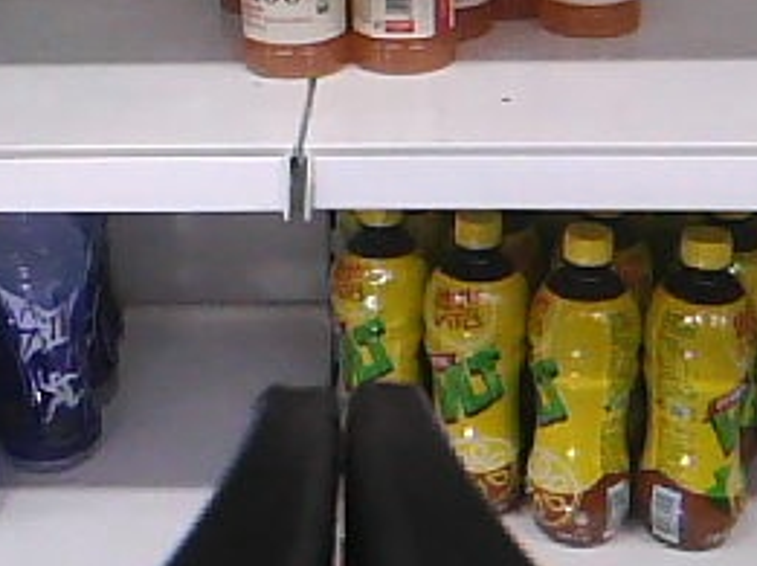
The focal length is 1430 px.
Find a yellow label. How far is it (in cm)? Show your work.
Position in the image: (375, 291)
Endpoints: (334, 322), (422, 322)
Apparent size = 422 - 334 = 88 px
Physical size ≈ 5.7 cm
Distance from the camera = focal length × physical size / apparent size = 1430 × 5.7 / 88 = 92.6 cm
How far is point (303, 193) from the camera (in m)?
0.758
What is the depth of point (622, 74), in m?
0.843
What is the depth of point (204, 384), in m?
1.089
